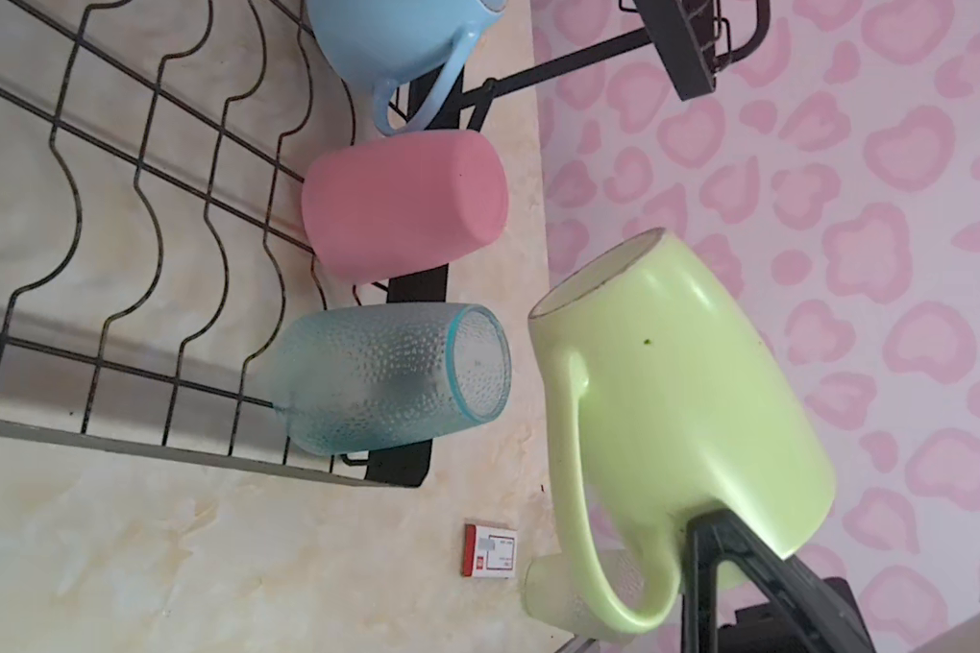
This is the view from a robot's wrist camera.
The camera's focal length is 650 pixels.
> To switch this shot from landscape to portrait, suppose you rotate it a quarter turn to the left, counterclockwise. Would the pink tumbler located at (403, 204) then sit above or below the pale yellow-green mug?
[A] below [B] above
A
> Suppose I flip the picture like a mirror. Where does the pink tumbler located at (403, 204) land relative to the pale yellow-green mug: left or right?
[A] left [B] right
B
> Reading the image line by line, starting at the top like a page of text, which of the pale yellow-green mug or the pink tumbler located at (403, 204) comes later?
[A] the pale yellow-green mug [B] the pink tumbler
A
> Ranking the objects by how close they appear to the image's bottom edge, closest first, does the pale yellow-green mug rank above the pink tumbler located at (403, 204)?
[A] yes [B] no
A
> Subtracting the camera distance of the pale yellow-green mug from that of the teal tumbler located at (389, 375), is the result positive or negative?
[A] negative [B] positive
B
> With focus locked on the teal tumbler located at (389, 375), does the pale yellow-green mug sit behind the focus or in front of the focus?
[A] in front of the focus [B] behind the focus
A
